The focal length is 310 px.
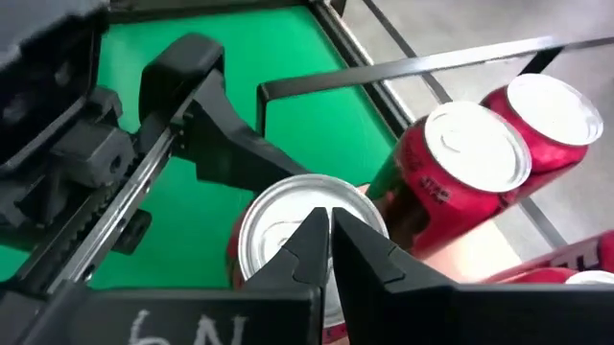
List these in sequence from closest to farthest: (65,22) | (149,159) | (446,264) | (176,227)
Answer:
(65,22) < (149,159) < (446,264) < (176,227)

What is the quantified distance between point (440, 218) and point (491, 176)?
0.100ft

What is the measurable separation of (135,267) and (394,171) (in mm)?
222

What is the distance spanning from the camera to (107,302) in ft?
0.116

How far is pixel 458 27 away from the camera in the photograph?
2151 mm

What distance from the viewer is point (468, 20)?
2.218 m

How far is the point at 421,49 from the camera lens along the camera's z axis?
1946mm

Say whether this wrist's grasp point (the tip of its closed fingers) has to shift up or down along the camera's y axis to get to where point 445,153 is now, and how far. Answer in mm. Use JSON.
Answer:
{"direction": "up", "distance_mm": 27}

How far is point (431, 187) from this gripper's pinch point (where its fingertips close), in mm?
65

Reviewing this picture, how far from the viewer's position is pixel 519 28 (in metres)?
2.254

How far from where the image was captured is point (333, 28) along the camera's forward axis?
0.453 metres

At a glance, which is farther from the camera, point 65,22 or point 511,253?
point 511,253

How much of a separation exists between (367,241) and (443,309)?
41 millimetres

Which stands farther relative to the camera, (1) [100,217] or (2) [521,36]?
(2) [521,36]

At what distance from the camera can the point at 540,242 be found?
1.311 meters

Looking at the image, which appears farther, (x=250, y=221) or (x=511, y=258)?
(x=511, y=258)

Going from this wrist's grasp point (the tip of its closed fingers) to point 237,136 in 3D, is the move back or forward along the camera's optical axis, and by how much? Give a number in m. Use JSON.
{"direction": "forward", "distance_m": 0.040}

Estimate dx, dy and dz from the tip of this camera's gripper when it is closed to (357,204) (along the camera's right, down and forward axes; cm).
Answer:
(1.0, -0.6, 1.2)

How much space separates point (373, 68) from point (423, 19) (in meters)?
2.364

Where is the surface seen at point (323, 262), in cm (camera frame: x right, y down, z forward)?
(0.4, 2.0, 6.8)

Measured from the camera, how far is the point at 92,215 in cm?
11.2

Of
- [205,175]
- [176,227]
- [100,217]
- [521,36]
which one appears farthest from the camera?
[521,36]

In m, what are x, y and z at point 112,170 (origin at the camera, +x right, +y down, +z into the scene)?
(-0.073, -0.001, 0.118)

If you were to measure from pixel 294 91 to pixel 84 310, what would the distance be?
11.5cm

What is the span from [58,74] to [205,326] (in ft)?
0.334

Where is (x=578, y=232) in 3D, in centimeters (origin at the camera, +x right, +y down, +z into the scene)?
(121.3, 27.1, 136.9)

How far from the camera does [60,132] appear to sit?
4.25 inches
